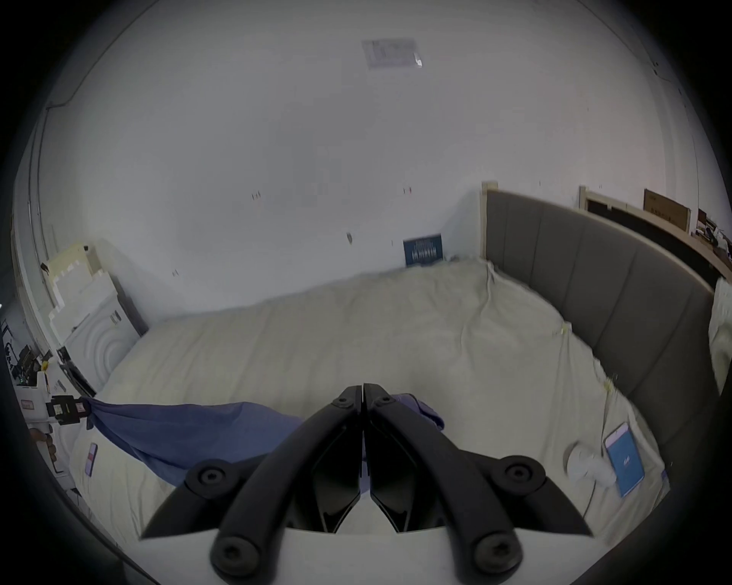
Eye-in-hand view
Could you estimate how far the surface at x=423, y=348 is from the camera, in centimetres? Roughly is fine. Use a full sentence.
From the lens, the surface at x=423, y=348 is about 49 cm away.
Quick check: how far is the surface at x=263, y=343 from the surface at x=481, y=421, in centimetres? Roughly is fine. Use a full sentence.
The distance from the surface at x=263, y=343 to the surface at x=481, y=421 is 63 cm.
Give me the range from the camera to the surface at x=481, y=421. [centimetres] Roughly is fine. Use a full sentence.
The range from the camera to the surface at x=481, y=421 is 31 cm.
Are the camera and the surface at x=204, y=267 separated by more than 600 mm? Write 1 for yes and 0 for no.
1
